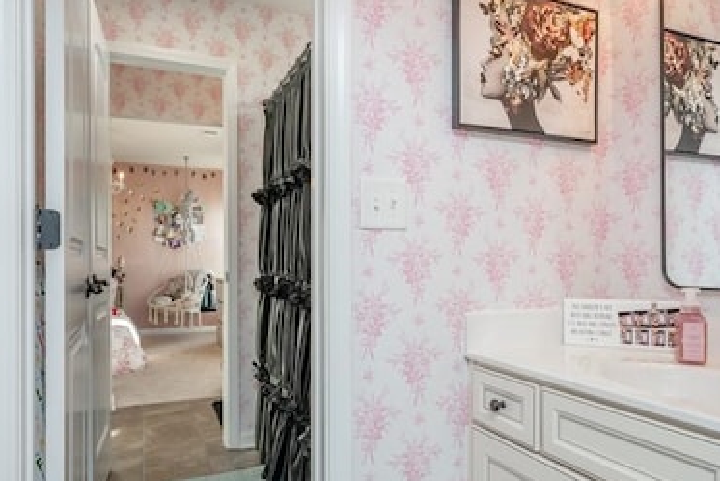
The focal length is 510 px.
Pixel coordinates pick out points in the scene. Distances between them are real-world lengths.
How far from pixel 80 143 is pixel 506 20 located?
1.24 m

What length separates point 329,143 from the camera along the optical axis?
4.13 ft

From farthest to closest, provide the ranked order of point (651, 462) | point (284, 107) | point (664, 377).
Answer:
point (284, 107) > point (664, 377) > point (651, 462)

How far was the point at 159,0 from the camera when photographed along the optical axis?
298cm

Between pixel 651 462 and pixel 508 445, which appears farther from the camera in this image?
pixel 508 445

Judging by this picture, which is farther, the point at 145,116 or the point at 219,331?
the point at 219,331

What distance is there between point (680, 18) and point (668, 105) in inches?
9.3

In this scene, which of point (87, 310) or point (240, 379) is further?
point (240, 379)

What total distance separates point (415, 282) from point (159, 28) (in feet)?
7.98

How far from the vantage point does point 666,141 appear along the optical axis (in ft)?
4.82

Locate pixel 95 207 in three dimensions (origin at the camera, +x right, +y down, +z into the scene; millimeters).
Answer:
(-929, -107, 1833)

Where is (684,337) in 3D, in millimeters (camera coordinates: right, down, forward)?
(817, 246, 1233)

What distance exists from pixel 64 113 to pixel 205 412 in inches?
108

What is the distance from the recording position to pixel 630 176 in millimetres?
1550

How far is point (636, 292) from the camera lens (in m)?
1.52

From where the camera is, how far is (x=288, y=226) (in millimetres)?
2107

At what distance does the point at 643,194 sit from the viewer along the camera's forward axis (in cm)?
152

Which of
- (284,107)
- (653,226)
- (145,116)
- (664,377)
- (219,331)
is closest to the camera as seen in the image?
(664,377)

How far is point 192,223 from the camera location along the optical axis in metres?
7.42

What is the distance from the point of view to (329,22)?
1276 mm

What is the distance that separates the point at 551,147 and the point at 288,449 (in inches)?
59.5

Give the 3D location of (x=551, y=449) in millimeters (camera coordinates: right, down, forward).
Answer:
(432, 472, 1092)

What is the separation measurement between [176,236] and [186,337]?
1477 millimetres
